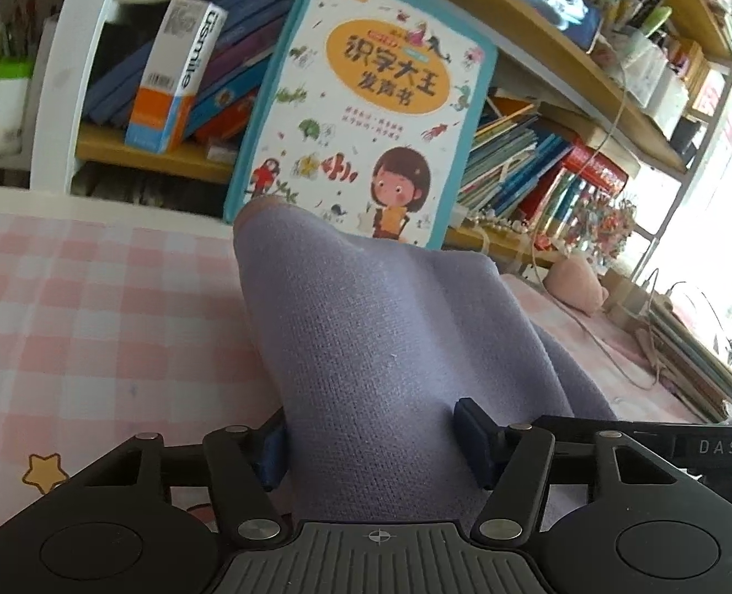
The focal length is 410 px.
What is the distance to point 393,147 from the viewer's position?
400mm

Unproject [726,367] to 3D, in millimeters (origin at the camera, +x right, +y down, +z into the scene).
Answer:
(527, 99, 426)

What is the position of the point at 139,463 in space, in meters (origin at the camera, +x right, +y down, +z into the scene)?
(-0.052, 0.037, 0.078)

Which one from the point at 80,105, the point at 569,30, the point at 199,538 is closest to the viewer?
the point at 199,538

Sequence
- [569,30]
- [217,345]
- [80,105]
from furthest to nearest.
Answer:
1. [569,30]
2. [80,105]
3. [217,345]

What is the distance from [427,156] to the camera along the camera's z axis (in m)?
0.422

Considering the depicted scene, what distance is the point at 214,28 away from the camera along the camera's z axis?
0.302 metres

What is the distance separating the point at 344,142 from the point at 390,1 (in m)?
0.161

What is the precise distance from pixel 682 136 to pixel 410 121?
53.4 cm

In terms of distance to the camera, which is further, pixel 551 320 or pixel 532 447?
pixel 551 320

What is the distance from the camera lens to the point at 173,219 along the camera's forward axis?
1.062 ft

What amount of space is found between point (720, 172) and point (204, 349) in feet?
6.186

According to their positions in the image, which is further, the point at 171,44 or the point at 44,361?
the point at 171,44

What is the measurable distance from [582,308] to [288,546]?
61.4 cm

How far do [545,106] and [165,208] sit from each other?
0.645m

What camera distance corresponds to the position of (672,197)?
2.106 feet

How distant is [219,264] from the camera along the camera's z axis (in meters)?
0.294

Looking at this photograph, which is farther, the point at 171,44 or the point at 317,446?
the point at 171,44

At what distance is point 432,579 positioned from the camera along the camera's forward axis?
48 millimetres

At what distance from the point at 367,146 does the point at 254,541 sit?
382 mm

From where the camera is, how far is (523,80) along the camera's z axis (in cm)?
58.1

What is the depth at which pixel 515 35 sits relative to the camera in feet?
1.426

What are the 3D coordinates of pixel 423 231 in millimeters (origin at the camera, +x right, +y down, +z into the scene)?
(64, -73, 451)
